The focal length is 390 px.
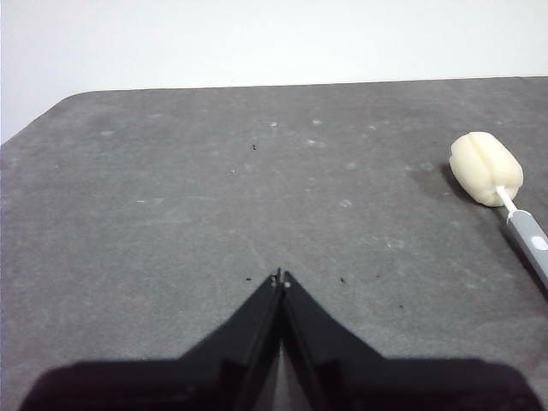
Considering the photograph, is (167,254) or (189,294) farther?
(167,254)

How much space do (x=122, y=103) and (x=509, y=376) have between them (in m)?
0.704

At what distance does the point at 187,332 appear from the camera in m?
0.258

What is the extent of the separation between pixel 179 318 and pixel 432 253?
20.6 cm

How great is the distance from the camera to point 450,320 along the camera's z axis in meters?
0.263

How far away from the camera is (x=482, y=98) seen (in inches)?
25.68

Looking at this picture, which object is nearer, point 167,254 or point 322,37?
point 167,254

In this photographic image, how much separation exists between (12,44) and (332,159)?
597 mm

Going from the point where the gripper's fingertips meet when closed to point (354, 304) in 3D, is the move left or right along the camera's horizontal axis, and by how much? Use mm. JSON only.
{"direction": "right", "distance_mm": 52}

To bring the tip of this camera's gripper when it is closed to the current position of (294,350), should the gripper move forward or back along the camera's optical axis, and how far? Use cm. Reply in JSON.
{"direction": "back", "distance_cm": 2.9}

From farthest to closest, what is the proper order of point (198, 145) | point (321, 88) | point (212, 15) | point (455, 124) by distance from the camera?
point (321, 88) → point (212, 15) → point (455, 124) → point (198, 145)

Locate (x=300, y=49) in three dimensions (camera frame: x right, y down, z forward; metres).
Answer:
(0.036, -0.279, 0.694)

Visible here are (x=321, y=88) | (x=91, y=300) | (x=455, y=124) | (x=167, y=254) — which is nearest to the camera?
(x=91, y=300)

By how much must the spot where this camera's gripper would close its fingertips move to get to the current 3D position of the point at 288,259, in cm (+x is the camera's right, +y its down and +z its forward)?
(0.6, 1.4, 19.6)

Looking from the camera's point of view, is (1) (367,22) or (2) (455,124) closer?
(2) (455,124)

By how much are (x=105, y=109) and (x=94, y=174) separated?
0.236 m

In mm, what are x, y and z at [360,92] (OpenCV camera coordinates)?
(142, -203, 693)

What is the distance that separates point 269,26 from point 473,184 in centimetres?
46.0

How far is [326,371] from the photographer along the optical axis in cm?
6.5

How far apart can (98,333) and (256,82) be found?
0.564 m

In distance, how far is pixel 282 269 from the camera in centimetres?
30.9

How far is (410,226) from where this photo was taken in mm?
355

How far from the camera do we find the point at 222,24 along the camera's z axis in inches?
26.19

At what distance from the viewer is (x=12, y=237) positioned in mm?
349

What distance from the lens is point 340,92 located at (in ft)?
2.261

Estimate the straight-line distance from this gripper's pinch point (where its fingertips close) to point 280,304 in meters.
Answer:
0.014

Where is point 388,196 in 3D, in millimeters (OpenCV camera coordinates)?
(110, -10, 399)
